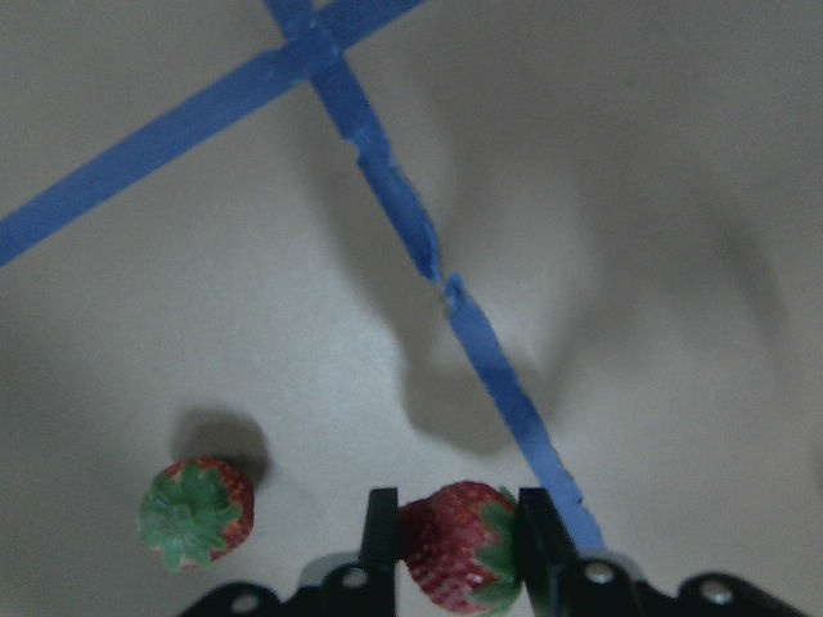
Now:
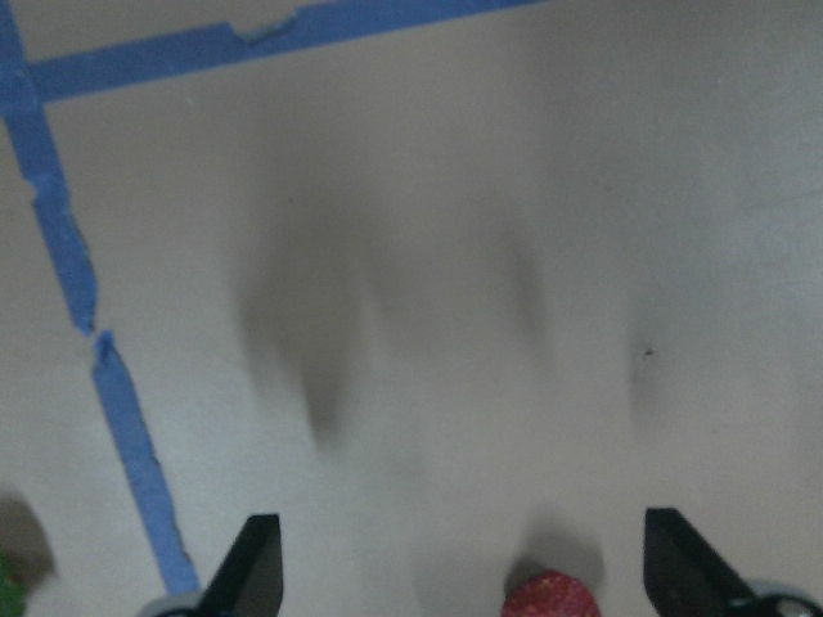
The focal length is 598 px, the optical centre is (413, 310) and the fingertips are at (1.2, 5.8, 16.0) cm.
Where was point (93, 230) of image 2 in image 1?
[419, 176]
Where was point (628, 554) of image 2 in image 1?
out of view
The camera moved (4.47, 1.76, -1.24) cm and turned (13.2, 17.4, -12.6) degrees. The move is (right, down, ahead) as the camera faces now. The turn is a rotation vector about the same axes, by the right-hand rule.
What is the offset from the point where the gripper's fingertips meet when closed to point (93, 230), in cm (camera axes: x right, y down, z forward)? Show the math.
In image 1: (419, 176)
Lens distortion: small
Corrected for the turn = (419, 176) rotated by (-13.2, -17.4, 12.6) degrees = (250, 298)
Shift in x = 250 - 93 = 157 px
Pixels from centre = 250 - 413 = -163 px
Depth = (focal length * move right - pixels from centre * move ahead) / shift = (598 * 4.47 - (-163) * (-1.24)) / 157 = (2673.06 - 202.12) / 157 = 2470.94 / 157 = 15.7 cm
Right of the camera = (x - centre x) * depth / focal length = (93 - 413) * 15.7 / 598 = -8.4 cm
Down from the camera = (y - centre y) * depth / focal length = (230 - 310) * 15.7 / 598 = -2.1 cm
From the fingertips = (right, down, depth) - fingertips = (-8.4, -2.1, 15.7) - (1.2, 5.8, 16.0) = (-9.6, -7.9, -0.3) cm
Is that point where the fingertips would close? no
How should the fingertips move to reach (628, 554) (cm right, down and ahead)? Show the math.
In image 1: out of view, so can't triangulate
Estimated depth ≈ 20.0 cm
Right of the camera = (x - centre x) * depth / focal length = (628 - 413) * 20.0 / 598 = 7.2 cm
Down from the camera = (y - centre y) * depth / focal length = (554 - 310) * 20.0 / 598 = 8.2 cm
From the fingertips = (right, down, depth) - fingertips = (7.2, 8.2, 20.0) - (1.2, 5.8, 16.0) = (6.0, 2.4, 4.0) cm
Is that point where the fingertips would close? no
